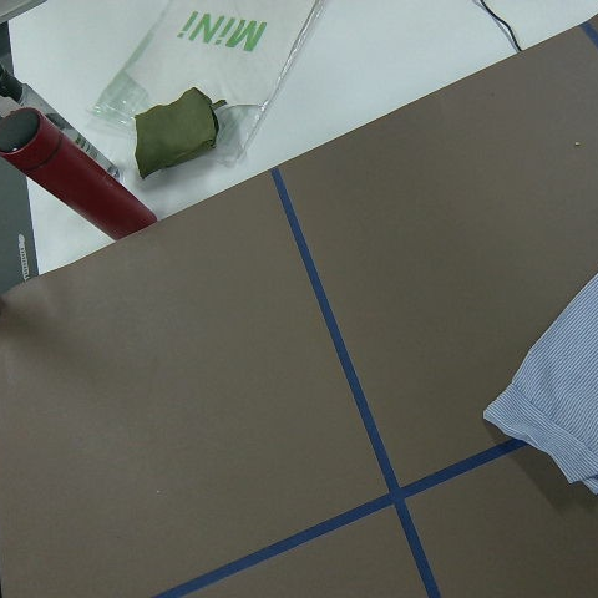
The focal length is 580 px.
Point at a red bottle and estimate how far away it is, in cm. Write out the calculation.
Position in the image: (28, 140)
Edge pixels: (57, 196), (89, 158)
Size in pixels = sqrt((89 - 57)**2 + (196 - 158)**2) = 50 px
True size ~ 5.8 cm
Depth = focal length * true size / size in pixels = 580 * 5.8 / 50 = 67.3 cm
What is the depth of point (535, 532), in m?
0.484
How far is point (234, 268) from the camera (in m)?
0.645
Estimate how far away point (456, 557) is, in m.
0.489
